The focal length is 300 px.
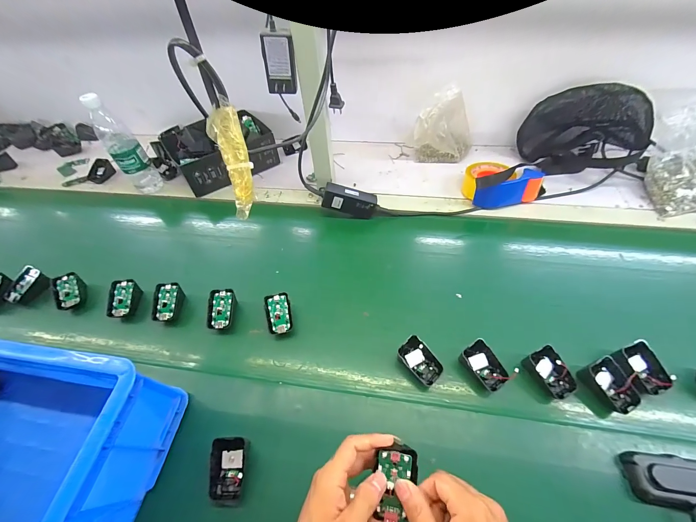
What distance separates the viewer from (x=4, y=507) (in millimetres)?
390

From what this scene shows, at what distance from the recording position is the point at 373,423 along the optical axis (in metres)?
0.416

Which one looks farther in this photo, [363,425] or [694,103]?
[694,103]

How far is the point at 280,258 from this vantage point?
641 millimetres

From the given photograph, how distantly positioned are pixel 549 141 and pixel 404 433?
0.774 meters

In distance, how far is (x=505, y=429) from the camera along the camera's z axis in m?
0.404

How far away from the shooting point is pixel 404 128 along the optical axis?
853 mm

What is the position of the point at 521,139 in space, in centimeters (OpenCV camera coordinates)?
(43.8, -30.6, 74.8)

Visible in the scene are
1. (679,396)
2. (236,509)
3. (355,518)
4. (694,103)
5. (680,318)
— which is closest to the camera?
(355,518)

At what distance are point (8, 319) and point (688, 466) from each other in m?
1.115

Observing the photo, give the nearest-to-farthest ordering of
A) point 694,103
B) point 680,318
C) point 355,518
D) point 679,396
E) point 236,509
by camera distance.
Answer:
point 355,518
point 236,509
point 679,396
point 694,103
point 680,318

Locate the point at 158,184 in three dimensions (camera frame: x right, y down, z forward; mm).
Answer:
(-501, -202, 784)

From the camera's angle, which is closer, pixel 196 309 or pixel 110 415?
pixel 110 415

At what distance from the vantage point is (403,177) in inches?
29.44

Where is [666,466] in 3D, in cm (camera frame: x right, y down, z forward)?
(37.6, 24.4, 35.0)

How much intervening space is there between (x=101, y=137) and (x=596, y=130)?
3.851 ft

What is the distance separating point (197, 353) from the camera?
504 millimetres

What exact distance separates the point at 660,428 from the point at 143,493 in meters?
0.682

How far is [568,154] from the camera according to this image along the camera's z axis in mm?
763

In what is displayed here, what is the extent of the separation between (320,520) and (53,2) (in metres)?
1.321

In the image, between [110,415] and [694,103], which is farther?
[694,103]

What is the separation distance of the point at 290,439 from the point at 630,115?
909 millimetres

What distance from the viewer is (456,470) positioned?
38.2 centimetres
